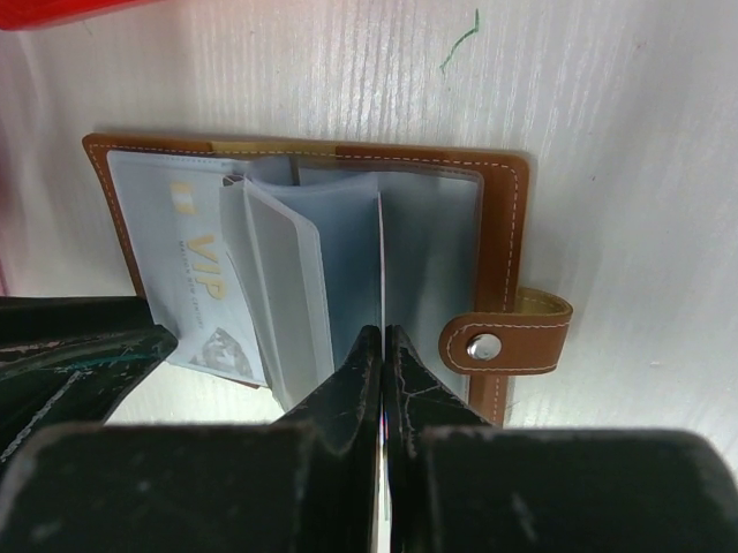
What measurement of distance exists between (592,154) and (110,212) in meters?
0.180

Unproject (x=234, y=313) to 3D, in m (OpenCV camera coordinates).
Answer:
(-0.051, 0.014, 0.192)

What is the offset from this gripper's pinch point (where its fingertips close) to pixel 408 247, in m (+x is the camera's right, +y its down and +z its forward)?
(0.008, -0.026, 0.006)

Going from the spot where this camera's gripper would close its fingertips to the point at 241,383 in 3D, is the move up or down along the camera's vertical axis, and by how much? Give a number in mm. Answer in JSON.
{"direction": "down", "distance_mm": 28}

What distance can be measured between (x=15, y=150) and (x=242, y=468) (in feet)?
0.754

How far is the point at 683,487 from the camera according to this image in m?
0.031

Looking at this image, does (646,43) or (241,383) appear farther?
(241,383)

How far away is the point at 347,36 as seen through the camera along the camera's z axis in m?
0.139

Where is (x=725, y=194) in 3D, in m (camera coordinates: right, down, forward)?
(0.090, -0.021, 0.121)

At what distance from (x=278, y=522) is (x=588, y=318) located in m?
0.140

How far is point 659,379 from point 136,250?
0.628ft

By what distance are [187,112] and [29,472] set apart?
15.7 centimetres

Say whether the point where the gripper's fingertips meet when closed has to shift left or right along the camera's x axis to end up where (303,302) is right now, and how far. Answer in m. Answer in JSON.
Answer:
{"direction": "left", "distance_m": 0.024}

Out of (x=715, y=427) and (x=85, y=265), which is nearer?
(x=715, y=427)

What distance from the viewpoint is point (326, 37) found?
141 mm

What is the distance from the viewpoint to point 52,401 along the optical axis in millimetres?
173

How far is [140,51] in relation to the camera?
0.165 m

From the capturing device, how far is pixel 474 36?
4.99 inches

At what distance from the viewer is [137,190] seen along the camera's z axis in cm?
18.4

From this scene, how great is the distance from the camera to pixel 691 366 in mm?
145

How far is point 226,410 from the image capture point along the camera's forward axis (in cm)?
23.9

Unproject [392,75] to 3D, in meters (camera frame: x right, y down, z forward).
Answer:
(0.007, -0.056, 0.139)

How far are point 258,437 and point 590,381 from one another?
0.151m

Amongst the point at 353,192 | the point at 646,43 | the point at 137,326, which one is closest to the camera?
the point at 646,43

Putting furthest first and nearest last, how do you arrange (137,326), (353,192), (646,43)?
(137,326) > (353,192) > (646,43)

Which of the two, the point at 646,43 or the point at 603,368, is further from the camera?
the point at 603,368

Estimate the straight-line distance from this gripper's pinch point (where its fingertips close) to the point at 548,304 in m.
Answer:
0.051
